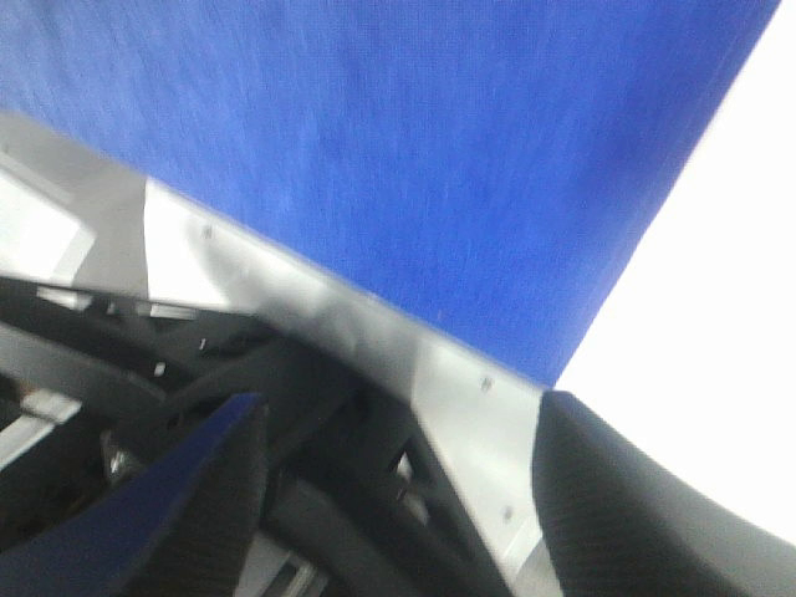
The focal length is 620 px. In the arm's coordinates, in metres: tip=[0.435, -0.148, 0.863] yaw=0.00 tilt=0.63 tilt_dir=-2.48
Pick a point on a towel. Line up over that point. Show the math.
Towel: at (372, 138)
Spot straight below the gripper: (563, 186)
Gap right in the image ~ -0.065 m
Gap up in the image ~ -0.002 m
Image right, in the arm's axes = (cos(yaw), sin(yaw)) = (cos(0.00), sin(0.00)) = (1.000, 0.000)
Image up, in the arm's axes = (-sin(yaw), cos(yaw)) = (0.000, 1.000)
Move = gap right * image right + gap up * image up = -0.065 * (1.000, 0.000) + (-0.002) * (0.000, 1.000) = (-0.065, -0.002) m
Goal = tip + move = (0.435, -0.148) + (-0.065, -0.002) = (0.370, -0.150) m
Distance to move = sqrt((-0.065)**2 + (-0.002)**2) = 0.065 m
Lined up before moving (within 0.02 m)? 0.065 >= 0.02, so no
